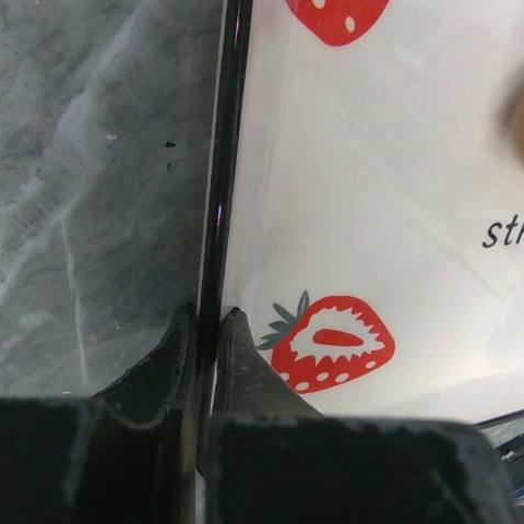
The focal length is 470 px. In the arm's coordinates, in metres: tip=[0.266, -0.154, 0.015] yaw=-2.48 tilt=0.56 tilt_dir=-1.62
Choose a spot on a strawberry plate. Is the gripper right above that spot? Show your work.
Strawberry plate: pixel (450, 295)
Going straight down, the gripper lands at: (209, 308)
Error right in the image ≈ 0.104 m
Error up in the image ≈ -0.015 m, after correcting for the viewing angle (in raw pixels, the point is above the landing spot)
Image right, in the arm's axes = (cos(yaw), sin(yaw)) = (cos(-2.48), sin(-2.48)) = (-0.789, -0.614)
Image up, in the arm's axes = (-sin(yaw), cos(yaw)) = (0.614, -0.789)
Move = error right × image right + error up × image up = 0.104 × (-0.789, -0.614) + (-0.015) × (0.614, -0.789) = (-0.091, -0.052) m
Target = tip + move = (0.266, -0.154) + (-0.091, -0.052) = (0.175, -0.206) m
Length of the move = √((-0.091)² + (-0.052)²) = 0.105 m
Lined up (within 0.02 m)? 0.105 ≥ 0.02, so no
